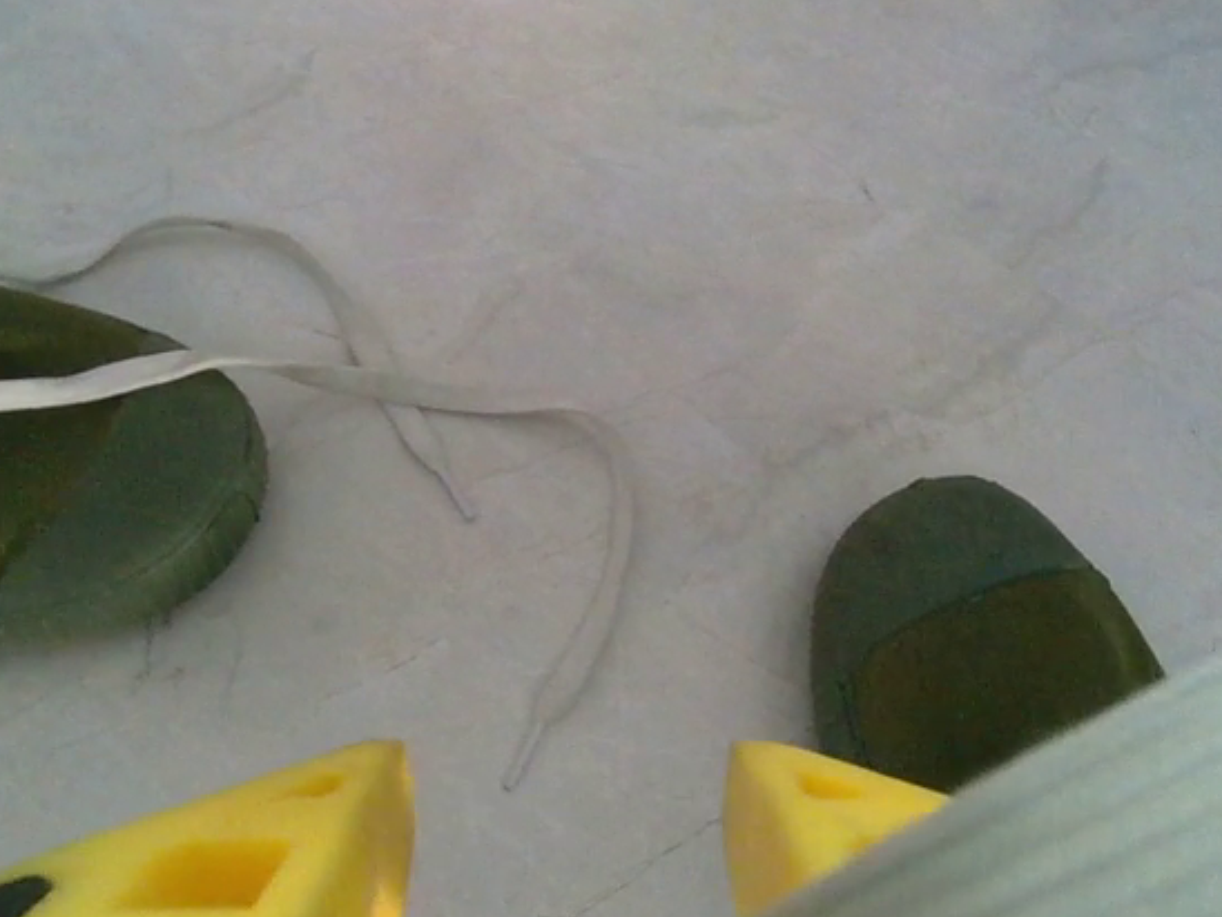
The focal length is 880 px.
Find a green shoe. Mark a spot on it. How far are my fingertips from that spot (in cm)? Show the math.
Where the fingertips would meet: pixel (570, 789), depth ≈ 9.3 cm
Green shoe: pixel (968, 634), depth ≈ 23.2 cm
Forward = object depth - fingertip depth = 23.2 - 9.3 = 13.9 cm
Right of the fingertips ≈ 10.7 cm
Down from the fingertips ≈ 1.2 cm
Straight-line distance = √(forward² + right² + down²) = √(13.9² + 10.7² + 1.2²) = 17.6 cm
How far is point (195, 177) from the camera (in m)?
0.319
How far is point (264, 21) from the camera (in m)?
0.362
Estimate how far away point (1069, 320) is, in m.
0.344
